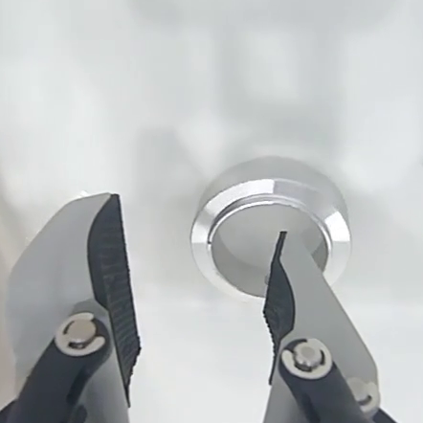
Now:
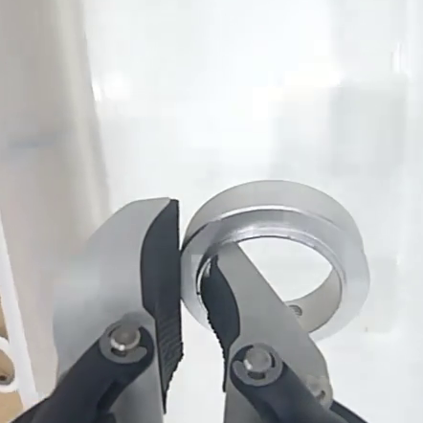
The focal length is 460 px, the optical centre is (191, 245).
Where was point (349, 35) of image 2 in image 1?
out of view
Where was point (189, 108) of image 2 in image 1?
out of view
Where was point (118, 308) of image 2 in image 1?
moved
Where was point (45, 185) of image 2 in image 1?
out of view
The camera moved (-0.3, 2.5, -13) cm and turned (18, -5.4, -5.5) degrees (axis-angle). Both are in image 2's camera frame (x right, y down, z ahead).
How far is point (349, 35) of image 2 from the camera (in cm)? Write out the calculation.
In image 1: out of view, so can't triangulate
Estimated depth ≈ 22.5 cm
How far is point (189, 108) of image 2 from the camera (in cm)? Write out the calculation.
In image 1: out of view, so can't triangulate
Estimated depth ≈ 25.7 cm
